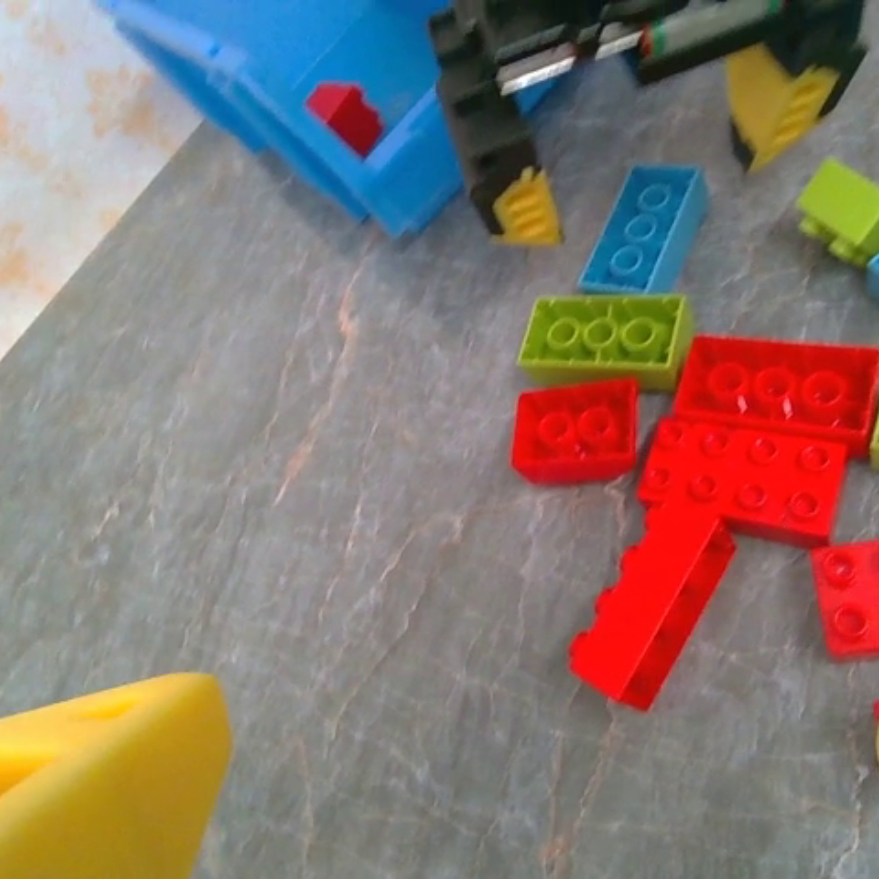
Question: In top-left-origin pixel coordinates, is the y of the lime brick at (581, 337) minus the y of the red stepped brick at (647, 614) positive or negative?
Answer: Negative

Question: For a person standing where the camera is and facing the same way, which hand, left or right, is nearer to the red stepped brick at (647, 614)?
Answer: Right

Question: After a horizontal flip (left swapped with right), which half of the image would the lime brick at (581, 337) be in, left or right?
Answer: Left

